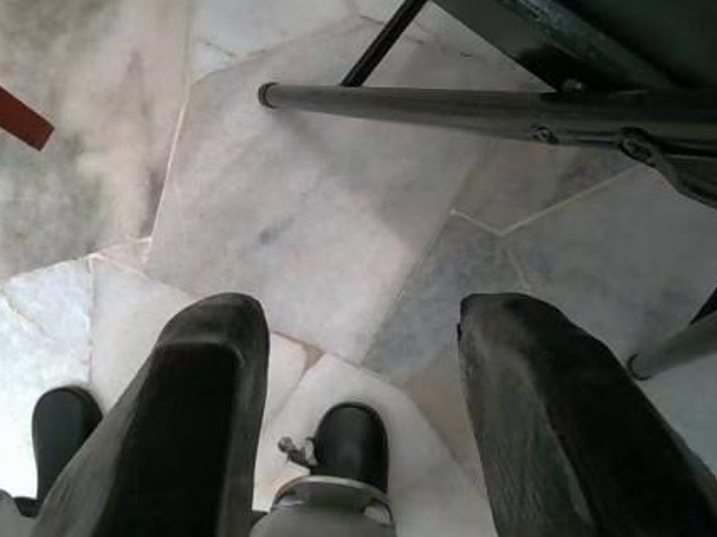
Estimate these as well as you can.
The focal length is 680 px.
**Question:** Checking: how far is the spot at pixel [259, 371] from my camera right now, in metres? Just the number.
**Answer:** 0.089

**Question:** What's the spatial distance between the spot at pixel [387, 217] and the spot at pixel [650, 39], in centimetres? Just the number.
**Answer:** 43.1

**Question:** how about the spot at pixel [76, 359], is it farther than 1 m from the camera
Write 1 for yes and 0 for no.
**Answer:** 0

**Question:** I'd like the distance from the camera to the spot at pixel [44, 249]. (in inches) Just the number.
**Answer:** 26.4

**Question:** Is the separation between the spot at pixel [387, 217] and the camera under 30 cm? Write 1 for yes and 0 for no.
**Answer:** 0

